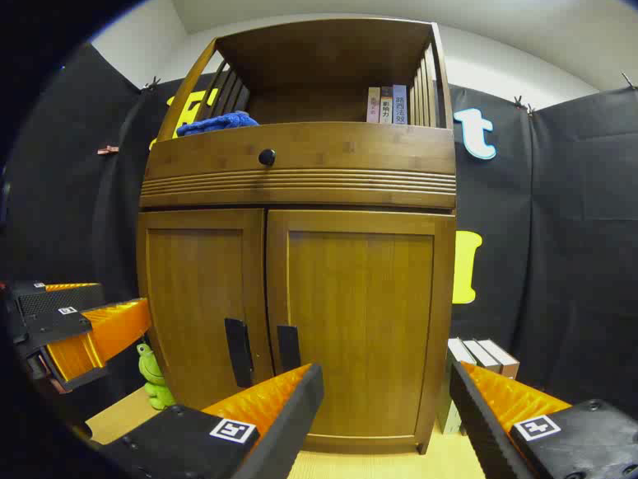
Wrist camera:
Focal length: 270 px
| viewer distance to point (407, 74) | 0.63 m |
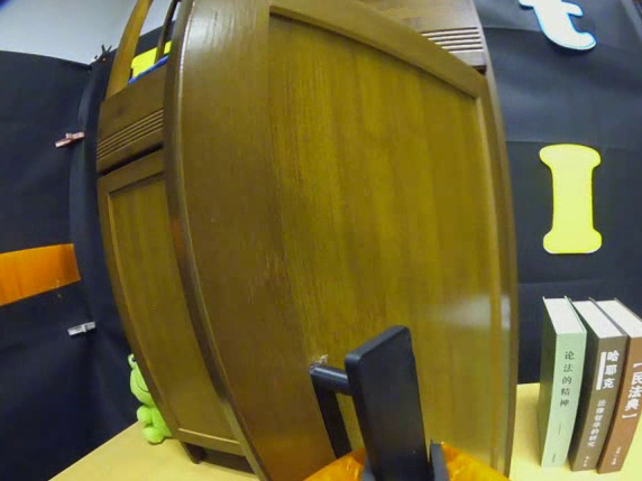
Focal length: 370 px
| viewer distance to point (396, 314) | 0.19 m |
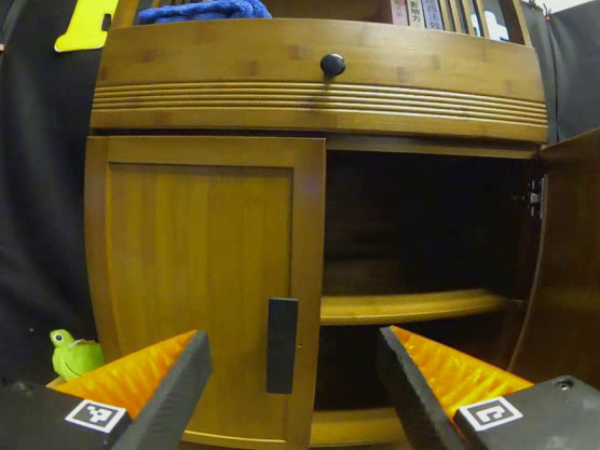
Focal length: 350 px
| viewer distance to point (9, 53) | 0.62 m |
